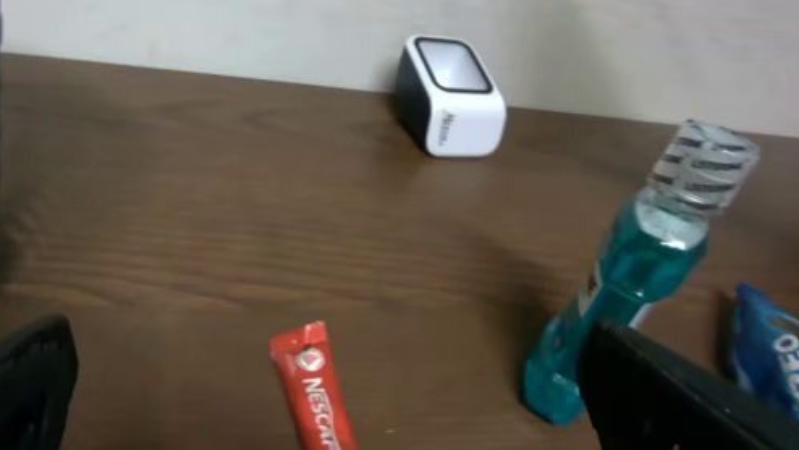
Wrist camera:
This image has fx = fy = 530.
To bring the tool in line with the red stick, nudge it left.
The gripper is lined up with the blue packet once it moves 27 centimetres right and 17 centimetres down.
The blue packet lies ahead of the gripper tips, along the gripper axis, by 16 centimetres.
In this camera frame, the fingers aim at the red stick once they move down.
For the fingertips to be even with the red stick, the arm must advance 15 centimetres.
